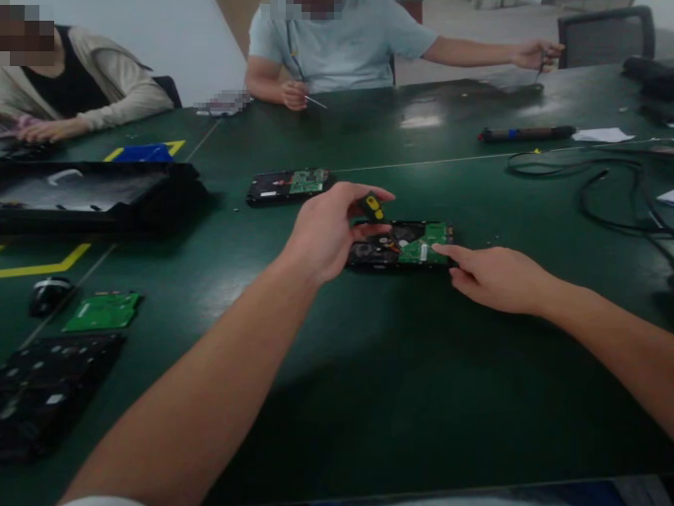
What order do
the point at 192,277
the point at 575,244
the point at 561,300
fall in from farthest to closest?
1. the point at 192,277
2. the point at 575,244
3. the point at 561,300

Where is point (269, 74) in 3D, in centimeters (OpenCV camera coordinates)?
(-22.7, -79.9, 103.7)

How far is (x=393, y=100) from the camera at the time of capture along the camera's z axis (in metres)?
0.949

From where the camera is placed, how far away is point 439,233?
41.5 centimetres

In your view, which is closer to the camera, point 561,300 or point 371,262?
point 561,300

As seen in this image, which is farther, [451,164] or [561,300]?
[451,164]

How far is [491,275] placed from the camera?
0.301m

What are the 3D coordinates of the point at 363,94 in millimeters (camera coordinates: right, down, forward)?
(95, -768, 1072)

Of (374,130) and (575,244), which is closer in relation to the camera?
(575,244)

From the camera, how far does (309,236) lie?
0.843ft

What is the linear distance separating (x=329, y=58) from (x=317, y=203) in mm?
1083

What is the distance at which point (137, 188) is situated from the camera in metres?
0.583

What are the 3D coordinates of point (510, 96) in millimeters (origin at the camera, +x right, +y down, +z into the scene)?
(503, -608, 789)

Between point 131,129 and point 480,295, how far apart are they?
1270 millimetres

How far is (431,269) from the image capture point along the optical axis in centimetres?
38.0

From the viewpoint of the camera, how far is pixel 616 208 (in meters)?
0.397

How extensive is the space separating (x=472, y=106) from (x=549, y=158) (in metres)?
0.393

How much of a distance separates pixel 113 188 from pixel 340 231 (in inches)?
20.23

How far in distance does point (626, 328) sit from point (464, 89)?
101.4cm

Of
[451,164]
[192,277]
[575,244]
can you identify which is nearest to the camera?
[575,244]

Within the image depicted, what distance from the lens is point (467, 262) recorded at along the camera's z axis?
1.072 ft

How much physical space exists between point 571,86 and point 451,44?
0.425 meters

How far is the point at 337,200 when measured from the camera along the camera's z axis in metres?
0.259
